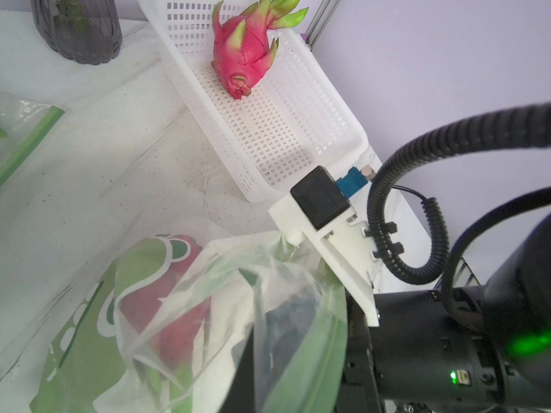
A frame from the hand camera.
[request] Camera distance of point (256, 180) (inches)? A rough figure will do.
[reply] 12in, roughly.
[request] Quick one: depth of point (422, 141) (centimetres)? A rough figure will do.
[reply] It's roughly 9cm from the lens.
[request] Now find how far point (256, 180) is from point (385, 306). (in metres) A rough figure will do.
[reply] Around 0.19m, point to point.
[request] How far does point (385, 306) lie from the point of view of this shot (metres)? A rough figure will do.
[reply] I'd estimate 0.15m.
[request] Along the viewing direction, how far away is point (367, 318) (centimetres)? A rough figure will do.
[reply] 13cm or so.
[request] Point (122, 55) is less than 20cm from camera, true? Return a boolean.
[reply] false
